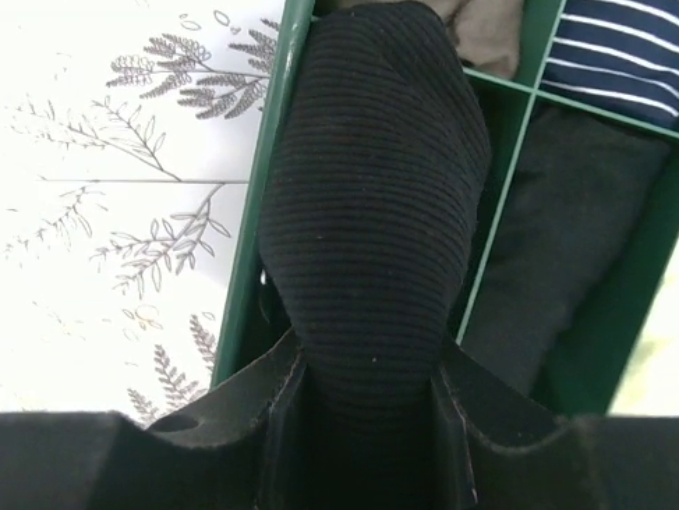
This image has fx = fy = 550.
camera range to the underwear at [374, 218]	4.1 inches
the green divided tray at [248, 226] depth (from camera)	4.6 inches
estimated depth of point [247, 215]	4.5 inches
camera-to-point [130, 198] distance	7.6 inches
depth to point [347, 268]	4.1 inches
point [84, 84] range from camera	7.1 inches
